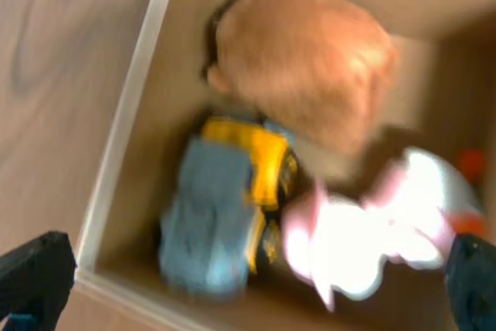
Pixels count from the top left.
sideways offset the container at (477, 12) vs gripper
In meters, please. 0.117 right
Looking at this wrist-camera photo, should the end effector go up or down to be pointed right at the container? up
